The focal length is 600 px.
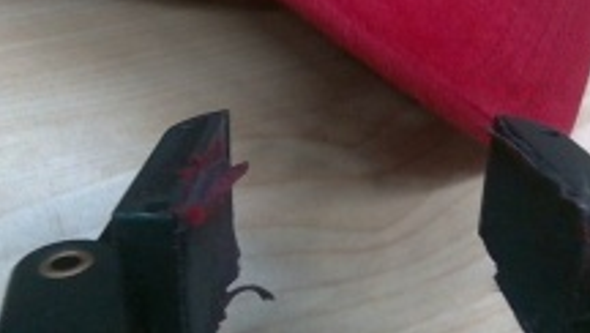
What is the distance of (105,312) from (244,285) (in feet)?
0.28

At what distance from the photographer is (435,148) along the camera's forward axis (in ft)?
0.54

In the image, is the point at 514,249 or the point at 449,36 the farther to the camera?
the point at 449,36

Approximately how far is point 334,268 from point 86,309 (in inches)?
3.61

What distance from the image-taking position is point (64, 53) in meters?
0.17

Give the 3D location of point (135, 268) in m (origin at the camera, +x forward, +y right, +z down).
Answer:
(0.076, -0.020, 0.013)

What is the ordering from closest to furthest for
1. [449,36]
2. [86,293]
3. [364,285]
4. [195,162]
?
1. [86,293]
2. [195,162]
3. [364,285]
4. [449,36]

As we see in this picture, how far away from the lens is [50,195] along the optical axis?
0.15 meters

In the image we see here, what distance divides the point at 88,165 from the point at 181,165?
81 millimetres

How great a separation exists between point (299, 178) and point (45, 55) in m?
0.08

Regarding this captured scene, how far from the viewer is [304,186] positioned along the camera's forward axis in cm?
15.8

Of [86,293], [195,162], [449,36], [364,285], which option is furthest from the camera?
[449,36]

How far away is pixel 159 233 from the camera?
0.07 metres

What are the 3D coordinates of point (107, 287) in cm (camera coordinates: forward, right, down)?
(6.7, -2.1, 1.4)

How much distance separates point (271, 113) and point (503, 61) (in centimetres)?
6.8

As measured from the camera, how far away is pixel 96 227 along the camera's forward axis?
5.92 inches

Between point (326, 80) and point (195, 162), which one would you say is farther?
point (326, 80)

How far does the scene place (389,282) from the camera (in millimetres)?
148

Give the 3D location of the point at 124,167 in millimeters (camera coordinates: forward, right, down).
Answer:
(158, -45, 0)

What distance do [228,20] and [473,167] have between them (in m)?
0.09

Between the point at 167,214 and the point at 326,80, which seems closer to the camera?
the point at 167,214

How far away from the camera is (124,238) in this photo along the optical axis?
75 mm

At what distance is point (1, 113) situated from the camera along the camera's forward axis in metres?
0.16
